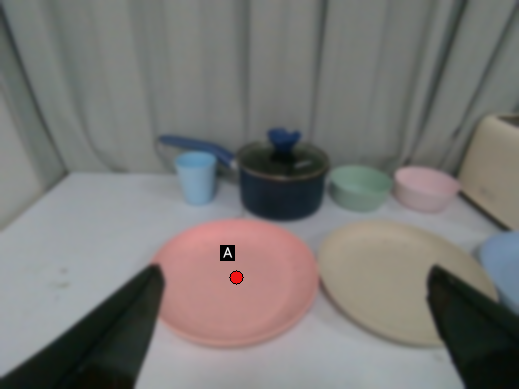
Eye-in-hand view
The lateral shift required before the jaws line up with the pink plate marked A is 4.0cm to the left.
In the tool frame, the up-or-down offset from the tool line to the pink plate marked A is 25.2cm down.
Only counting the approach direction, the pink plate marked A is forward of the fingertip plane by 26.0cm.
